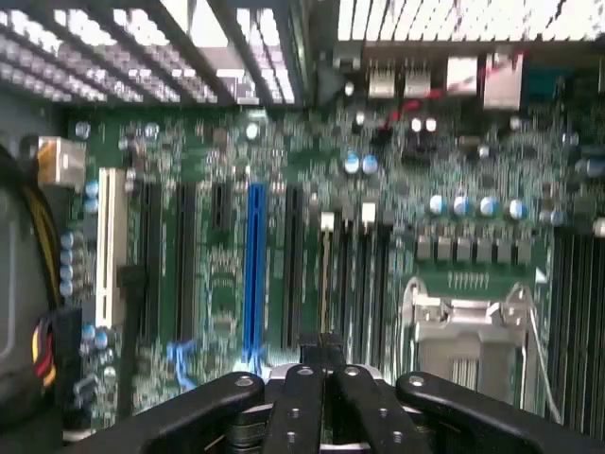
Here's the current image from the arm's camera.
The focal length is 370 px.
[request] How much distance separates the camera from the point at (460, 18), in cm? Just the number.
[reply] 14.8
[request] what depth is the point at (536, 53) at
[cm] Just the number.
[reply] 17.2
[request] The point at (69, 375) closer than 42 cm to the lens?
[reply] yep
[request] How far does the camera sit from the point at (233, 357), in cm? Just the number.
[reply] 21.3
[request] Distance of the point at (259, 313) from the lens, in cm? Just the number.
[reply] 20.6
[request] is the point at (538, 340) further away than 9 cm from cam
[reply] yep
